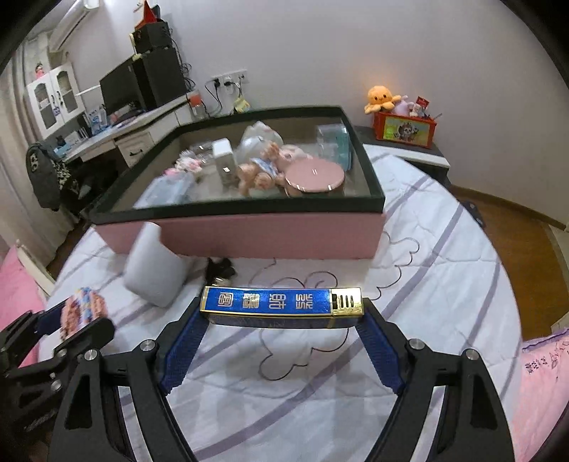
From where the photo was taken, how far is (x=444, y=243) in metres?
0.159

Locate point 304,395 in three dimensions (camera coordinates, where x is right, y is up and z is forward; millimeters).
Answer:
(14, -90, 108)

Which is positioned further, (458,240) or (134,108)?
(134,108)

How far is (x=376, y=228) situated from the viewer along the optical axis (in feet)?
0.464

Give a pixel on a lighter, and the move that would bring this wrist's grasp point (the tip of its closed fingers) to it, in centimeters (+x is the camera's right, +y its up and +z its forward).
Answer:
(281,302), offset (-0.1, 1.1, -3.7)

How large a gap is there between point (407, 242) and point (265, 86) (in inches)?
51.70

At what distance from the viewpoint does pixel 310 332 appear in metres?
0.135

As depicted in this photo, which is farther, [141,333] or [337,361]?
[141,333]

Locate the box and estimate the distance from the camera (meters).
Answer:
(270, 236), 0.158 meters

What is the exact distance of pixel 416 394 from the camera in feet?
0.141

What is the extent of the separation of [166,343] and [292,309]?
0.174 feet

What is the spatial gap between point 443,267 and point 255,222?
0.157 metres

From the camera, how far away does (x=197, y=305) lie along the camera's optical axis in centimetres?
9.4

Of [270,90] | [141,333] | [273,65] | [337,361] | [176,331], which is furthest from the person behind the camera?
[270,90]

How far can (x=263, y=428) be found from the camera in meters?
0.096

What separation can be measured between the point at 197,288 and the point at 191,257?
35 millimetres

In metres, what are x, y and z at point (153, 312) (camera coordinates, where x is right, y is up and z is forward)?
(-0.107, -0.058, 0.156)

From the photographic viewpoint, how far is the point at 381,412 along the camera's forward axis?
9.0 cm

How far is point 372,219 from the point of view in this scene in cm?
13.6
